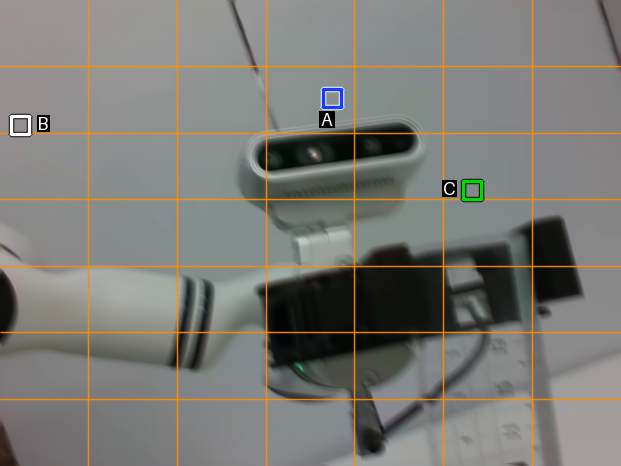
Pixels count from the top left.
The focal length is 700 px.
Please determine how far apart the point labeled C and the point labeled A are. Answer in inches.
7.7
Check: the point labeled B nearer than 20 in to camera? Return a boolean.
False
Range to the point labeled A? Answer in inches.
31.7
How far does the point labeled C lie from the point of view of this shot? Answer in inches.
32.2
